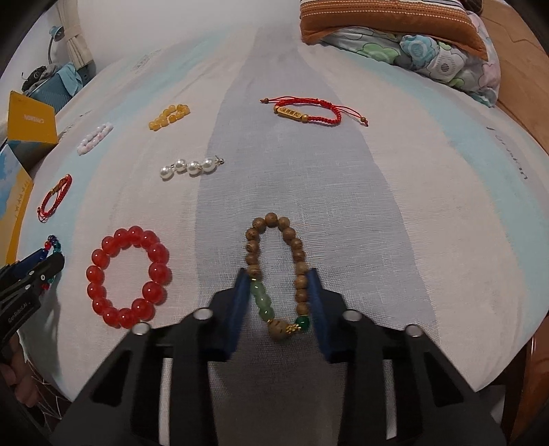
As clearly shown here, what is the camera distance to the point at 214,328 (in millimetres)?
70

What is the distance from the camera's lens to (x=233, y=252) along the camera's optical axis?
123mm

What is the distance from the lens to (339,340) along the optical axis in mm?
66

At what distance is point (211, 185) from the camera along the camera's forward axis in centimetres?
15.0

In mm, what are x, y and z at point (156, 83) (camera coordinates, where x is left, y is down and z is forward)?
(293, -335, 356)

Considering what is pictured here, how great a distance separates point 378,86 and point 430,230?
29.8cm

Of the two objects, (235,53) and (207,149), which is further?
(235,53)

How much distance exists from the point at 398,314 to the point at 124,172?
25.5 cm

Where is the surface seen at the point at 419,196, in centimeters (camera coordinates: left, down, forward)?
(-11.3, -2.2, 14.4)

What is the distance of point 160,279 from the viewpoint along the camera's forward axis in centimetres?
11.0

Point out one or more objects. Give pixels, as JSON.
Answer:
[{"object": "round red bead bracelet", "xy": [129, 278]}]

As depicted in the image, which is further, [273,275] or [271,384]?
[273,275]

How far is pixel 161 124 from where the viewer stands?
0.205 metres

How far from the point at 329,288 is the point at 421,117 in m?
0.281

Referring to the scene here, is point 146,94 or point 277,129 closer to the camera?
point 277,129

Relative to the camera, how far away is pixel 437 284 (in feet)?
0.347

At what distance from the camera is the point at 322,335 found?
0.241 ft

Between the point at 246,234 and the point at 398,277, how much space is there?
0.097 metres
